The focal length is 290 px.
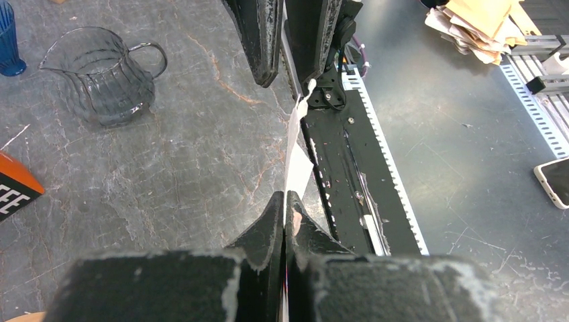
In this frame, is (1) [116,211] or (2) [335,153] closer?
(1) [116,211]

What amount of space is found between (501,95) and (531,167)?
15.8cm

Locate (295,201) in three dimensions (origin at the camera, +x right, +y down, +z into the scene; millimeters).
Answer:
(3, 17, 124)

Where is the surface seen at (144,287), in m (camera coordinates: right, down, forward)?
(-0.015, 0.013, 0.031)

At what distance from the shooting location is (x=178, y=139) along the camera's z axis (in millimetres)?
411

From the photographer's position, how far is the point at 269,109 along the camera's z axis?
0.46 m

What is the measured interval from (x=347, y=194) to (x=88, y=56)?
38.2cm

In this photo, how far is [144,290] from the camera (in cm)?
3.1

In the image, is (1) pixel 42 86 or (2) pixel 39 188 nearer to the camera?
(2) pixel 39 188

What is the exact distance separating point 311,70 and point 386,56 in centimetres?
50.8

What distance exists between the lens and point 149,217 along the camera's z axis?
0.36 meters

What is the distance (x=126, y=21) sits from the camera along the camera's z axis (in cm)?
48.2

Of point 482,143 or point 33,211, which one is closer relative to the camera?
point 33,211

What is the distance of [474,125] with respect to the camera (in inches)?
20.83

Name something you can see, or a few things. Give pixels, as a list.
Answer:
- glass pitcher (107, 74)

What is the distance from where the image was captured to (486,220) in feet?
1.47

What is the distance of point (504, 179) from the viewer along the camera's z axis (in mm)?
489

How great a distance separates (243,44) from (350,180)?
0.35 metres
